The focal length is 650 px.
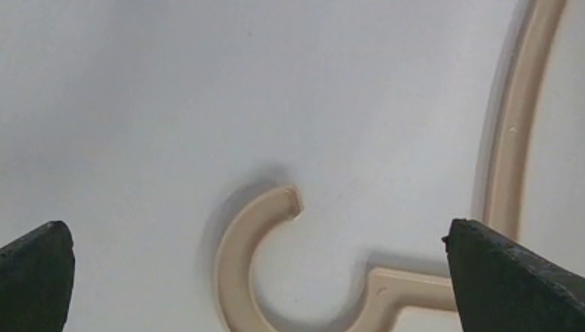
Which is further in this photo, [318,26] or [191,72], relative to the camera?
[318,26]

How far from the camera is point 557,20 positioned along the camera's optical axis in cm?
33.1

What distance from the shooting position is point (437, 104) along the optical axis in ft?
0.996

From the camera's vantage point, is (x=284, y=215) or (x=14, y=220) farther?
(x=284, y=215)

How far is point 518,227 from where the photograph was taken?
293mm

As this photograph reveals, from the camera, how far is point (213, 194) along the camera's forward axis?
0.872 feet

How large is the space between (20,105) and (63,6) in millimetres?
49

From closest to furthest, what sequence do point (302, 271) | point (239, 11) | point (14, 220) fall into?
point (14, 220) < point (302, 271) < point (239, 11)

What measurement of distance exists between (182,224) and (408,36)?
5.56 inches

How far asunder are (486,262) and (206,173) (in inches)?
6.22

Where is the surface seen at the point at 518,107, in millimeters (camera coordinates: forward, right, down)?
(311, 107, -28)

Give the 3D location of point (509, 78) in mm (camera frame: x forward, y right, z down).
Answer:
(316, 105, -42)

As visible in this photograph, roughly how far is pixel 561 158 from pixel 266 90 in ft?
0.477

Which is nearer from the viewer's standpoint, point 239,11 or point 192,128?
point 192,128

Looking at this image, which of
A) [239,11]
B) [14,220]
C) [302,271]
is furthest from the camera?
[239,11]

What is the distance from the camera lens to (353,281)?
27.0 cm

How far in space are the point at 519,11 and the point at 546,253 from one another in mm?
123

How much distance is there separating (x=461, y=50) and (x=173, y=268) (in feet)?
0.566

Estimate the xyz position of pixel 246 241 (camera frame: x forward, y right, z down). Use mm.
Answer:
(261, -19, 30)

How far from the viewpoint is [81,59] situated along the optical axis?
0.269 m

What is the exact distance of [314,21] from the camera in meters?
0.300

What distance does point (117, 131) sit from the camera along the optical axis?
264mm

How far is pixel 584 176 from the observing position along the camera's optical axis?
1.021 ft
